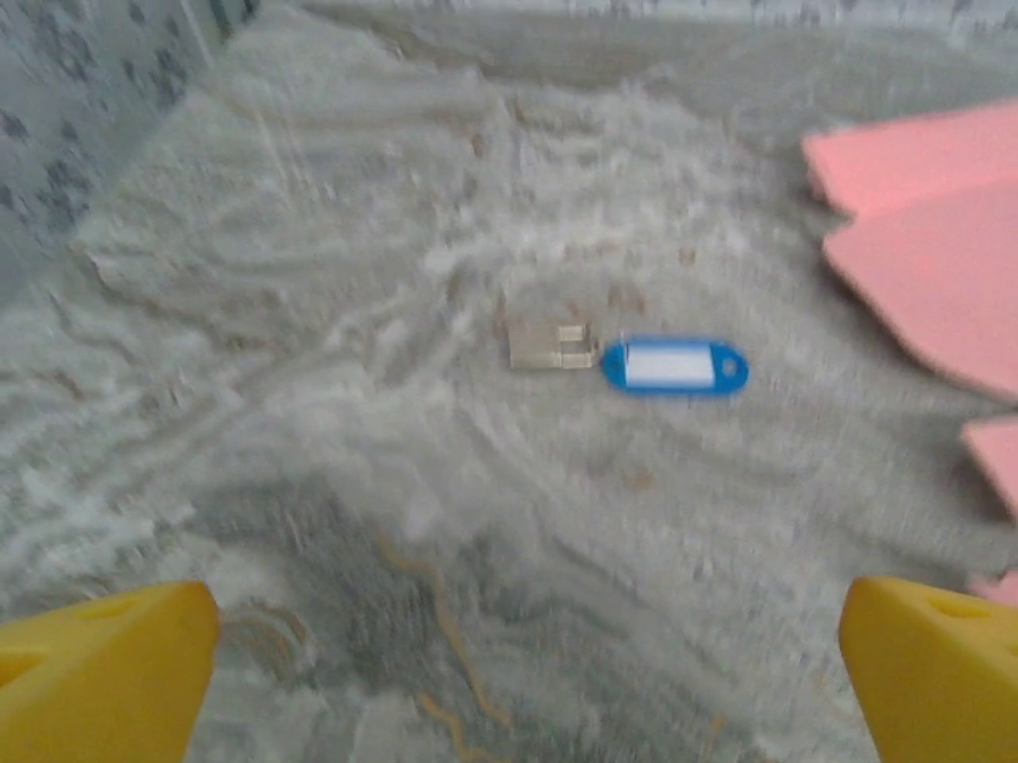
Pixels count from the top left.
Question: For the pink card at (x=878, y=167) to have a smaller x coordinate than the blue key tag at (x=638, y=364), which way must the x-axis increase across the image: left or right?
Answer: left

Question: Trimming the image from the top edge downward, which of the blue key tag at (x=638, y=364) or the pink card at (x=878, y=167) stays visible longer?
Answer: the blue key tag

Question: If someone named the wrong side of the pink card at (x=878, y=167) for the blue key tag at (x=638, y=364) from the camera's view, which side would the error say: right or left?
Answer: right

